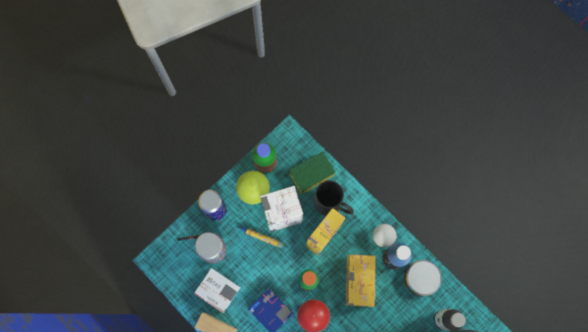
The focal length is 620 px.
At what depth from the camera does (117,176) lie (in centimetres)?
232.4

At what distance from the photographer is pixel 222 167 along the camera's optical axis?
2335 mm

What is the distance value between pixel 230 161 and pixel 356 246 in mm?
921

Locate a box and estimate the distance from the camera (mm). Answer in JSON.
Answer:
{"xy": [269, 310], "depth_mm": 1471}

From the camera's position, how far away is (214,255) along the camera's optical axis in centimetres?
143.3

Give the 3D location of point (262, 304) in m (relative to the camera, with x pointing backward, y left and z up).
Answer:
(-1.475, 0.076, -0.330)

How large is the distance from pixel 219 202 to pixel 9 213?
1.241 m

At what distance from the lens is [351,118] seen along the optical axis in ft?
7.828

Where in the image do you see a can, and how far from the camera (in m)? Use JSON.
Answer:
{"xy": [422, 278], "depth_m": 1.487}

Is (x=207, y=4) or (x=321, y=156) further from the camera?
(x=207, y=4)

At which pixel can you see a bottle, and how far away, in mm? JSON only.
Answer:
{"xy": [308, 280], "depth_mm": 1384}

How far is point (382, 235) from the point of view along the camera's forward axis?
4.889 feet

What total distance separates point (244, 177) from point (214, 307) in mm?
319

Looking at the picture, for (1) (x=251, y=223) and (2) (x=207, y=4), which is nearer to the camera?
(1) (x=251, y=223)

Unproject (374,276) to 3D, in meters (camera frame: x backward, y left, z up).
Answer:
(-1.453, -0.189, -0.260)

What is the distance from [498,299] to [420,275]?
882 millimetres

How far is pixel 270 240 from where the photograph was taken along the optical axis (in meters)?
1.527

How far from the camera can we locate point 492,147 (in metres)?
2.363

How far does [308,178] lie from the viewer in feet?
5.064
